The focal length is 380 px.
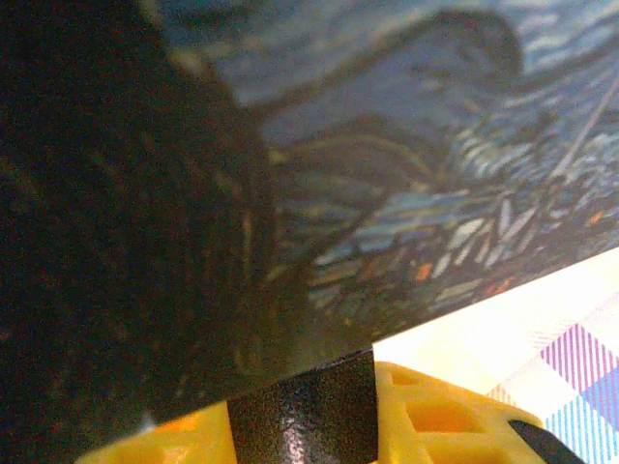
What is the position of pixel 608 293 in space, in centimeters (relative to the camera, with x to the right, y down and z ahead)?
(46.2, 9.1, 56.9)

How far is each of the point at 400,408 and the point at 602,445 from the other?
2.449 ft

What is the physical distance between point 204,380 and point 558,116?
0.177 feet

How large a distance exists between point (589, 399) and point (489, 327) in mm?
410

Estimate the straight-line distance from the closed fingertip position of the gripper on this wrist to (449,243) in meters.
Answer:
0.057

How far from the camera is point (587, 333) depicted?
64.2 centimetres

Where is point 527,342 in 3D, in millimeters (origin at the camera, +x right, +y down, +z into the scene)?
(312, 153, 525)

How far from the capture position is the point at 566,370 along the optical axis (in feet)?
2.100

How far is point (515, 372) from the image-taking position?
0.648m

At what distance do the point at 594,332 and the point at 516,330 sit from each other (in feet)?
1.042

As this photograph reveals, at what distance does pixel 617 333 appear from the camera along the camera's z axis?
0.622 metres

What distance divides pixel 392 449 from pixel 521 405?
2.474 ft

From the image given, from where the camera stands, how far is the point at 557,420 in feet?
2.044

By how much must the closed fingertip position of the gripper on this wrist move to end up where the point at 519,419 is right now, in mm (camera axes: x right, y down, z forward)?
(33, -6, -34)

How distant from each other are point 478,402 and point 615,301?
28.57 inches

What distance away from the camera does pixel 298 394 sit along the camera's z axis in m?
0.062

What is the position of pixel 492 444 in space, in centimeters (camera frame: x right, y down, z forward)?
(2.8, 3.1, 5.5)

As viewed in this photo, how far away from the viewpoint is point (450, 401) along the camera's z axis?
66 millimetres

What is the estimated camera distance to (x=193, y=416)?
62 millimetres

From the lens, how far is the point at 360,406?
7.0cm
